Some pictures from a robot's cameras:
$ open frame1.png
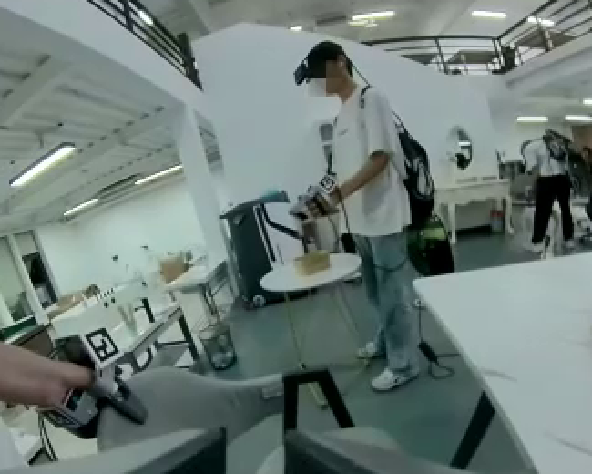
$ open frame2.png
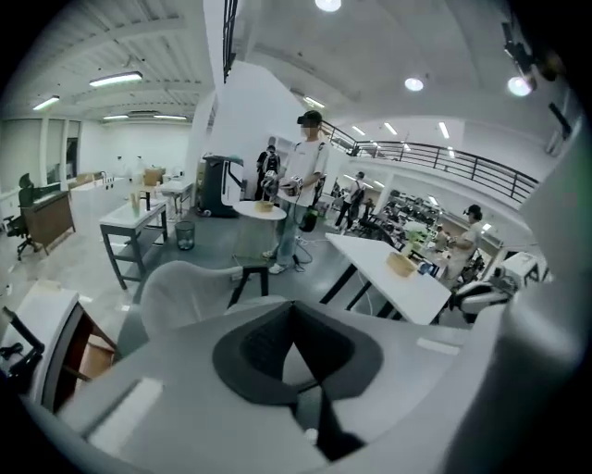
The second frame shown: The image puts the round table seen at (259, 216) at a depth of 1.1 meters.
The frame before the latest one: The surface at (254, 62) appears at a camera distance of 3.6 meters.
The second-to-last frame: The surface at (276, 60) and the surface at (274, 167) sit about 1.5 meters from each other.
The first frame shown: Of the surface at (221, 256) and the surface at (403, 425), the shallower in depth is the surface at (403, 425).
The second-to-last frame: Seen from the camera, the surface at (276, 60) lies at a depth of 3.6 meters.
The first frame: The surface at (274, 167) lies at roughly 3.7 meters from the camera.
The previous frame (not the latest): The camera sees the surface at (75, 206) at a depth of 4.2 meters.
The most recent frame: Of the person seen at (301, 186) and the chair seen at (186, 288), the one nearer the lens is the chair.
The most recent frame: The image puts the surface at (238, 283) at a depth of 0.6 meters.
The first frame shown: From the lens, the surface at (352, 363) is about 1.5 meters away.
